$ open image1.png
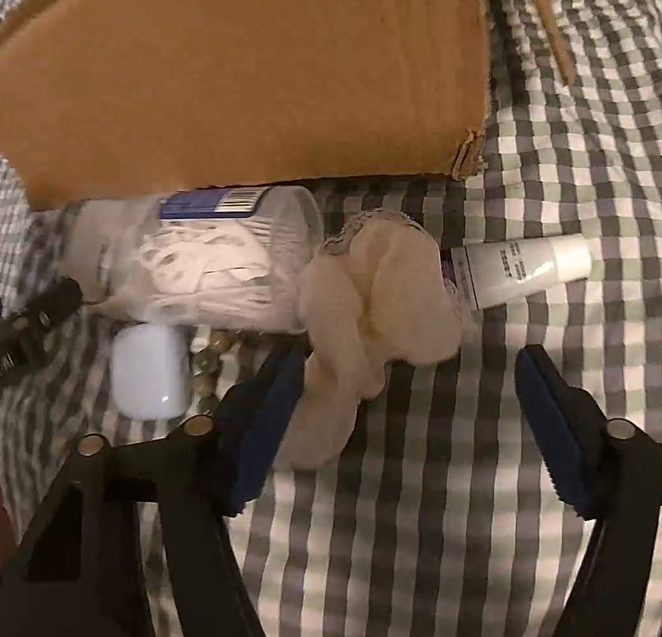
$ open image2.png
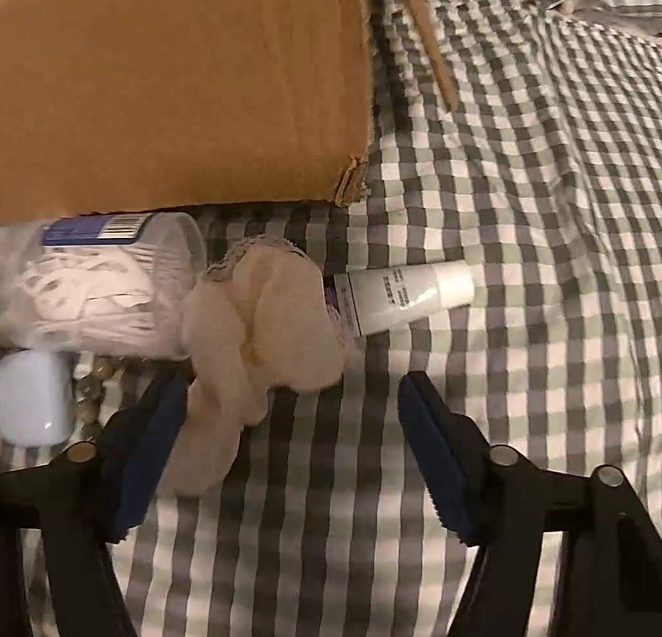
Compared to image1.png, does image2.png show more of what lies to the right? Yes
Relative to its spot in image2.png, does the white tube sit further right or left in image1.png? Right
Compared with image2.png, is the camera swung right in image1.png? No
